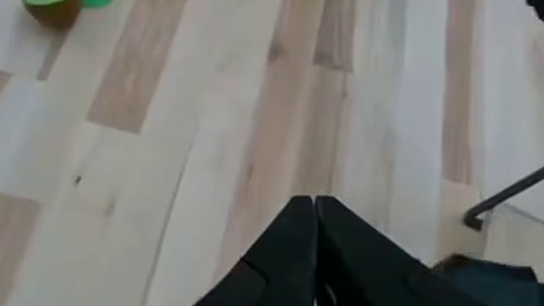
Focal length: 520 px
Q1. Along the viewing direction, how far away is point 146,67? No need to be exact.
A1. 45 centimetres.

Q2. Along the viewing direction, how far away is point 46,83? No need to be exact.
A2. 43 centimetres.

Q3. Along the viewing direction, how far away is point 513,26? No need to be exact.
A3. 56 centimetres.

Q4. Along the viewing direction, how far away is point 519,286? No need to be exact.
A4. 19 centimetres.

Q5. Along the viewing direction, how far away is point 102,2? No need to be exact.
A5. 47 centimetres.

